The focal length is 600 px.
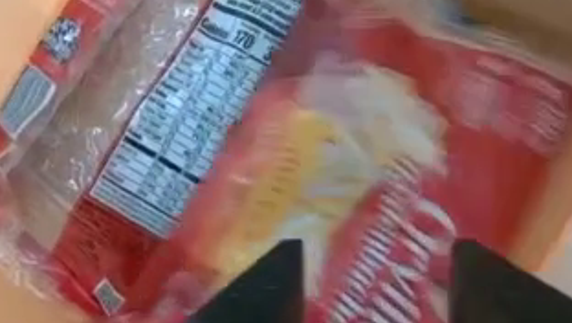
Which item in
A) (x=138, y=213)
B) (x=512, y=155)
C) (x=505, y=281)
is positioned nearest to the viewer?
(x=505, y=281)

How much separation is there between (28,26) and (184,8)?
8.8 centimetres

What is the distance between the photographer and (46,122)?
10.37 inches

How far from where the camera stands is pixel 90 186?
0.246m

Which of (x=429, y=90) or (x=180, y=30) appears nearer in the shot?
(x=429, y=90)

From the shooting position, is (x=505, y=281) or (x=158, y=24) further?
(x=158, y=24)

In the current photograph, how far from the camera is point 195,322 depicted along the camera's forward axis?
0.241 feet

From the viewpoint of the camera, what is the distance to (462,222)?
186mm

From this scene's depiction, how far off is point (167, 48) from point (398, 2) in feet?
0.319

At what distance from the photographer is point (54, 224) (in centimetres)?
24.6

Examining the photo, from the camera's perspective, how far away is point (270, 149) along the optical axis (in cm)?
22.2

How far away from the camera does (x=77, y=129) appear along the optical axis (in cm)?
25.6

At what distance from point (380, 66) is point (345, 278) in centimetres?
7.6

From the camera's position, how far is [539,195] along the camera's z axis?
18.4 cm

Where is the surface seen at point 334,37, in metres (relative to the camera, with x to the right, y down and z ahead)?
(0.019, -0.046, 0.223)

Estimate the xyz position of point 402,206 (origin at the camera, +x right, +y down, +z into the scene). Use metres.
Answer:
(0.039, 0.015, 0.195)

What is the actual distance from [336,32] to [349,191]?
0.062 m

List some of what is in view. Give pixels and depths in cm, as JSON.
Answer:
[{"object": "red popcorn bag", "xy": [398, 263], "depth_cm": 19.1}]
